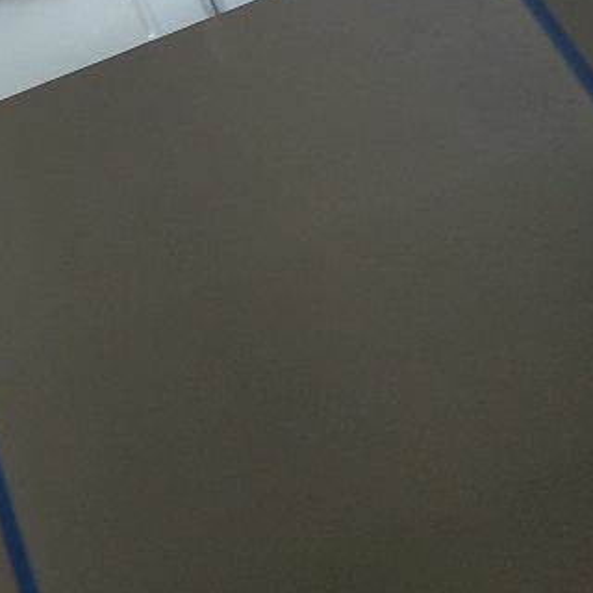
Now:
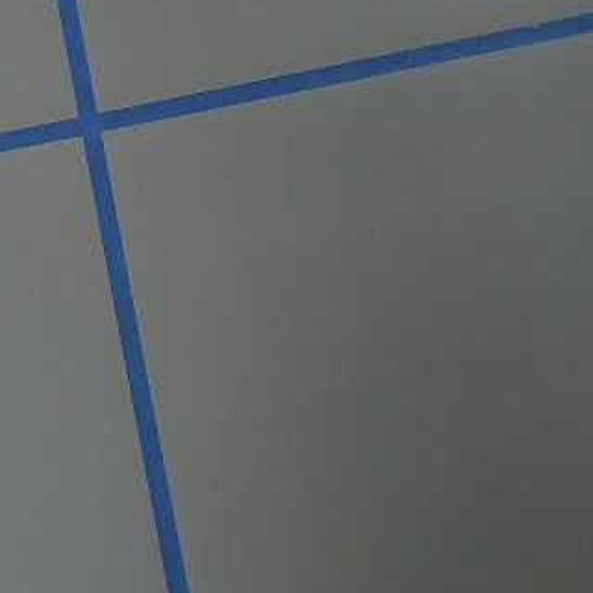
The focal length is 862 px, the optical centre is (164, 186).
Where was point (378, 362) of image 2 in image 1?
out of view
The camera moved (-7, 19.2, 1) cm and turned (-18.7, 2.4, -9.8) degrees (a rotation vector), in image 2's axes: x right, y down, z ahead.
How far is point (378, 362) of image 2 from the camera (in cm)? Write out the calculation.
Same point in image 1: out of view, so can't triangulate
Depth by eye ~ 43.2 cm
